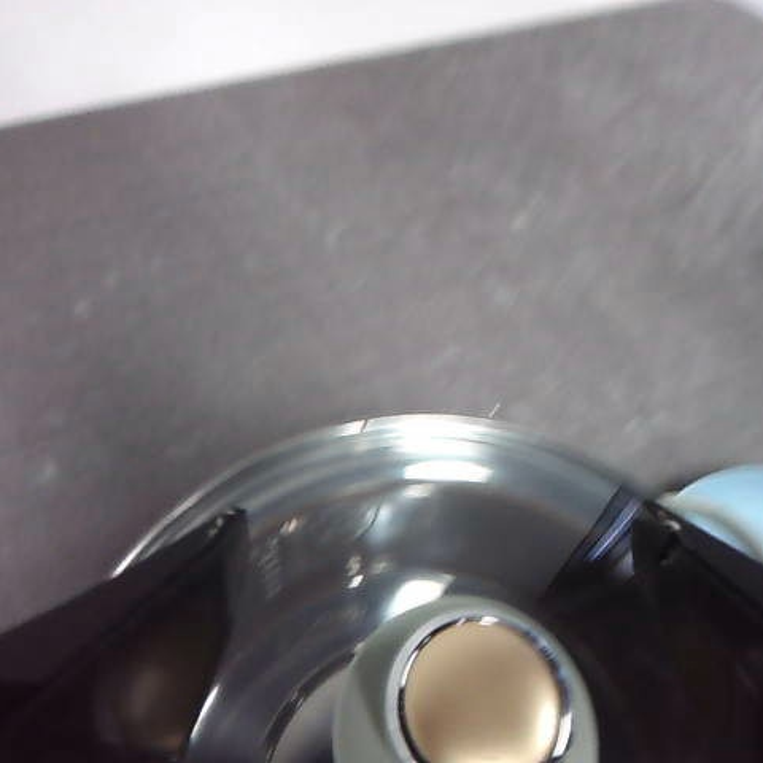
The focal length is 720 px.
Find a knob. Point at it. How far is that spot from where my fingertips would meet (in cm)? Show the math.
Where the fingertips would meet: at (442, 528), depth ~ 13.3 cm
Knob: at (479, 700), depth ~ 17.0 cm
Ahead = object depth - fingertip depth = 17.0 - 13.3 = 3.7 cm
Right of the fingertips ~ 0.9 cm
Down from the fingertips ~ 4.8 cm
Distance = sqrt(ahead**2 + right**2 + down**2) = sqrt(3.7**2 + 0.9**2 + 4.8**2) = 6.1 cm
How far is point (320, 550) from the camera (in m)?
0.300
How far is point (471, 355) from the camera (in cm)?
49.8
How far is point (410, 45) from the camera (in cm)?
73.4
